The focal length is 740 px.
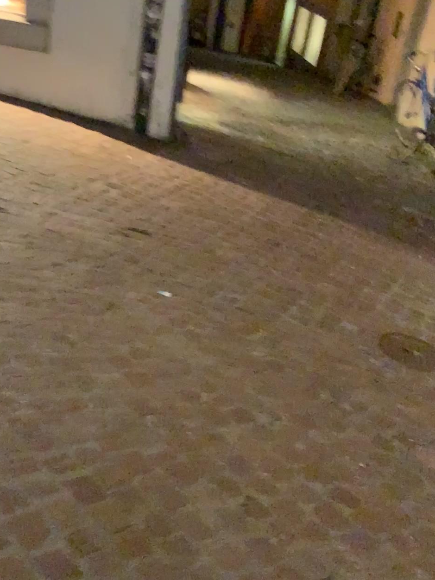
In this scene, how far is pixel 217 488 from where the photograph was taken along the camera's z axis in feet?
6.91

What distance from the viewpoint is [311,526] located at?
2067mm

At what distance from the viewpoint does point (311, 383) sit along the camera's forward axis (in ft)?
9.32

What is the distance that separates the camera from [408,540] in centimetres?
213

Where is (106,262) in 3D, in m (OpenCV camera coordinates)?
(-0.51, -0.13, 3.39)

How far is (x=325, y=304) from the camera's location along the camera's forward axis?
3.57 meters

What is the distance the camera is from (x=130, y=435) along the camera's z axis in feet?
7.28

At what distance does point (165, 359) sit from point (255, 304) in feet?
2.58

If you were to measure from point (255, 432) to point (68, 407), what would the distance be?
0.62 metres

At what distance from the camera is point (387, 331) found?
3.46 meters

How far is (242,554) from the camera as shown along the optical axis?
6.18ft

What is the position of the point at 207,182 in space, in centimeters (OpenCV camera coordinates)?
(-7, -68, 473)

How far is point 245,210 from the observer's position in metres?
4.45

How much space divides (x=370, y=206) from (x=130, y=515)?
3553mm

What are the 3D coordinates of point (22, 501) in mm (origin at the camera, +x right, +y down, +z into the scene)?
(-489, 534, 1820)
